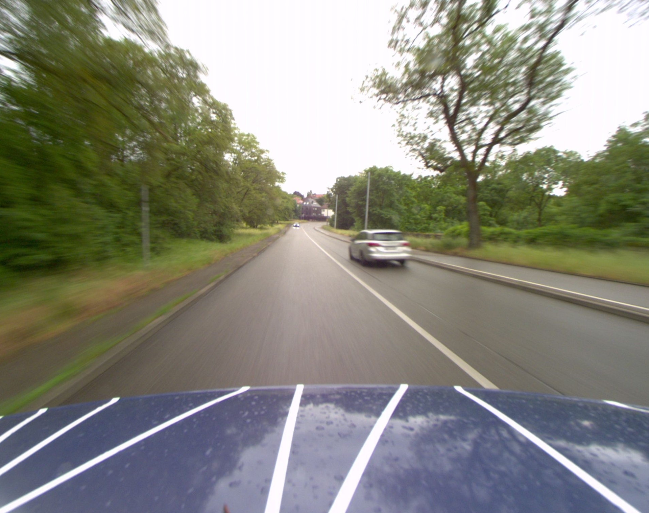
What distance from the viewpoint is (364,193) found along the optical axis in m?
42.4

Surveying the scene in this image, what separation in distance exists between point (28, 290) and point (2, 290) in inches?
25.9

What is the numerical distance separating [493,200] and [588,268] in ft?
165

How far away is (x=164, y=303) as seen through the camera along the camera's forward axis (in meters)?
6.26

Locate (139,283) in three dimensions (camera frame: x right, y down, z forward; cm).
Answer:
(-418, 61, 668)

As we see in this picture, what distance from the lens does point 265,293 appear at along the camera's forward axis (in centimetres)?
797

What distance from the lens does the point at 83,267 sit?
26.4ft

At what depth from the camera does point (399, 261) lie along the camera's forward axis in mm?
10618

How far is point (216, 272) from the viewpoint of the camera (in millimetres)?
10333

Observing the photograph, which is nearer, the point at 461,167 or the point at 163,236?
the point at 163,236

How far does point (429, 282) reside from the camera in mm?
9634

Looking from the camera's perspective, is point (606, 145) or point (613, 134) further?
point (613, 134)

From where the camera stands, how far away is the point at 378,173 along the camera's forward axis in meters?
40.8

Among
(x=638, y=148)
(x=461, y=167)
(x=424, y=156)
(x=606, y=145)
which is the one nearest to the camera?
(x=461, y=167)

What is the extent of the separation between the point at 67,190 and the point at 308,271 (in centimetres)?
822

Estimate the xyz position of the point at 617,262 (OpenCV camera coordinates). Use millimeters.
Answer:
(8594, 138, 9892)

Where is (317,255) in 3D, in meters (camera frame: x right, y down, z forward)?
(-0.50, -0.09, 17.93)

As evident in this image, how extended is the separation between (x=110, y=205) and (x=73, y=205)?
2763mm

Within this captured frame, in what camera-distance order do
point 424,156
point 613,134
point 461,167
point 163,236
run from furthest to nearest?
point 613,134, point 424,156, point 461,167, point 163,236

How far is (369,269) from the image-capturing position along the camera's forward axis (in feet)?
37.3

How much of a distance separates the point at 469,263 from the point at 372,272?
519 centimetres

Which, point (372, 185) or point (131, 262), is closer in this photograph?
point (131, 262)

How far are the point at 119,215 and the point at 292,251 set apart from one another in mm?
10769
